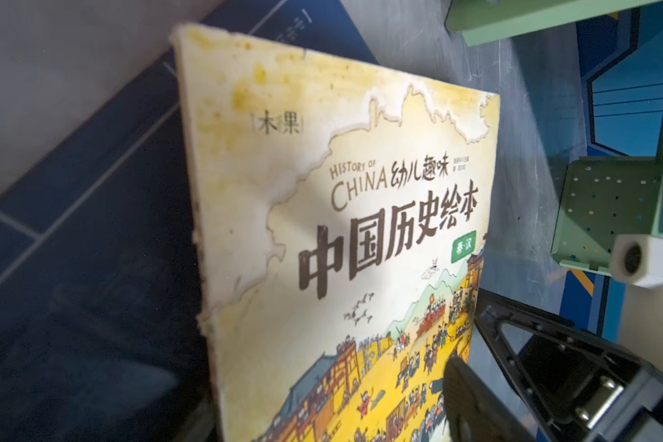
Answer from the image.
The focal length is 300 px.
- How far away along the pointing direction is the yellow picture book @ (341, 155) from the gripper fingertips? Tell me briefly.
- About 2.9 centimetres, forward only.
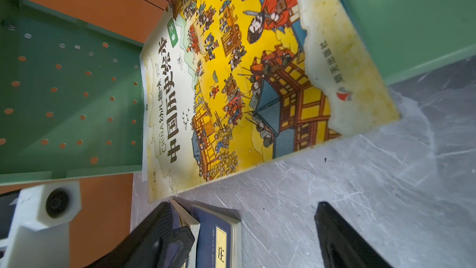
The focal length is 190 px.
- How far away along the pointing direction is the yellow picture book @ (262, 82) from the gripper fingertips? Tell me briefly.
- About 5.2 centimetres, forward only.
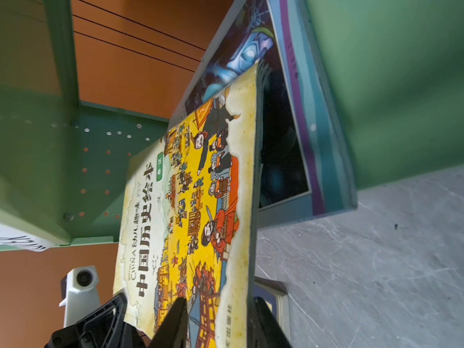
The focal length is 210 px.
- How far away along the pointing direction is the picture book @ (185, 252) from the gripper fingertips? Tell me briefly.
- About 5.6 centimetres, forward only.
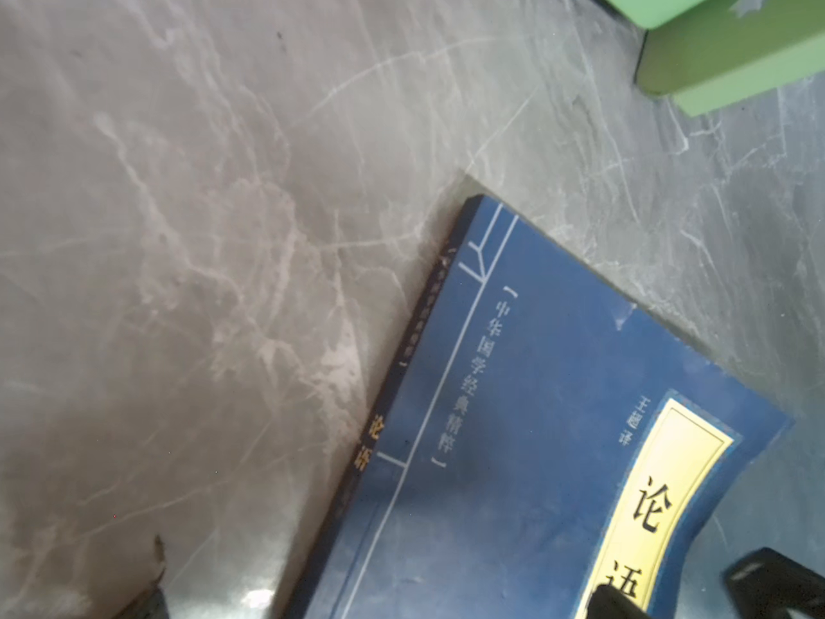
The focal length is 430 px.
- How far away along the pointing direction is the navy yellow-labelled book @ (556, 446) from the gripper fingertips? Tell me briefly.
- About 4.3 centimetres, forward only.
